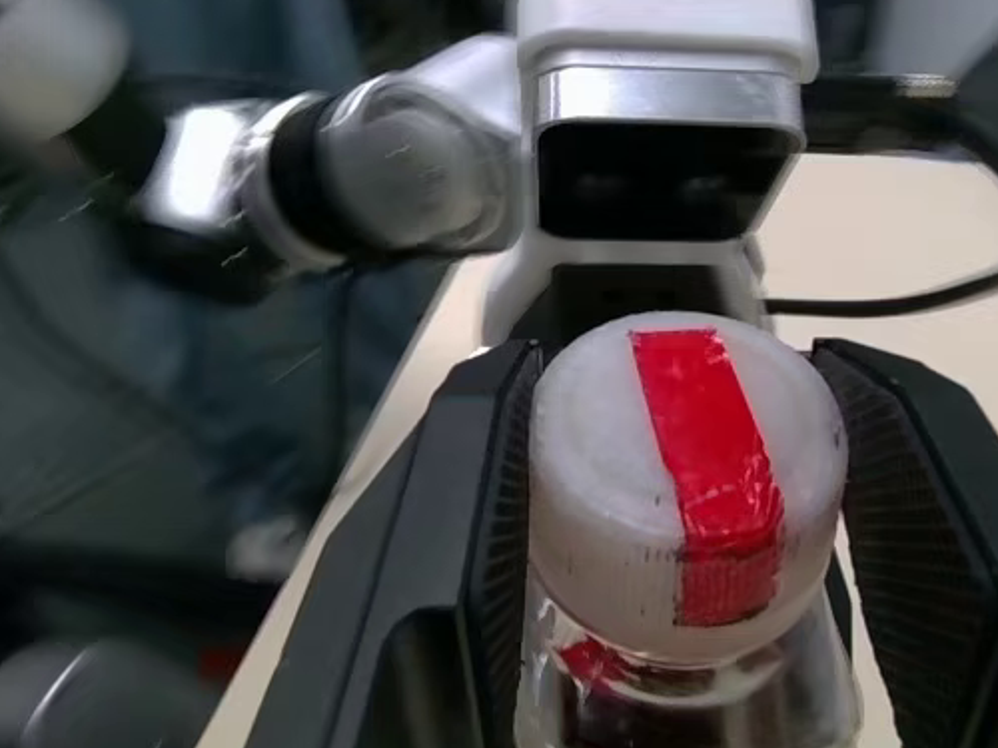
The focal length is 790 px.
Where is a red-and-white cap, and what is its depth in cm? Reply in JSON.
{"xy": [683, 489], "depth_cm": 7.9}
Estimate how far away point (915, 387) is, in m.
0.080
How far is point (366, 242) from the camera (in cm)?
29.9
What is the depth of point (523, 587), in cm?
8.2
